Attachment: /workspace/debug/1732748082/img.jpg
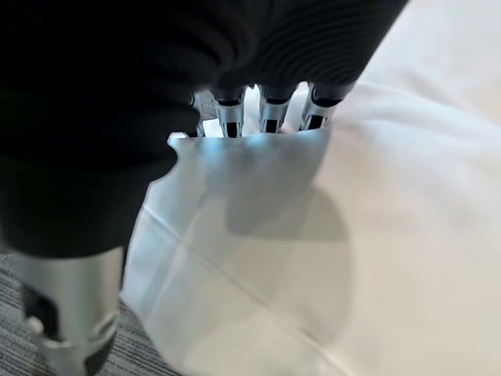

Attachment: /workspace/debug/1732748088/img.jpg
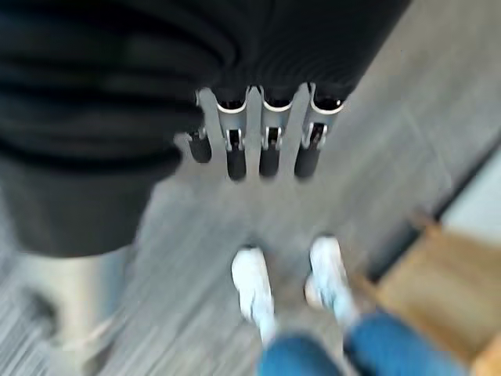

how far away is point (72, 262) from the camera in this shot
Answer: ~11.4 cm
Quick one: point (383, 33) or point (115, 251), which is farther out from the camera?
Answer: Point (115, 251)
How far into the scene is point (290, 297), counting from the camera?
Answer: ~85.9 cm
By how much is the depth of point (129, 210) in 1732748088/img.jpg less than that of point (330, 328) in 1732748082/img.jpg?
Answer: 3.0 cm
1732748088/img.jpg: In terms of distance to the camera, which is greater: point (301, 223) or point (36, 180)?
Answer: Point (301, 223)
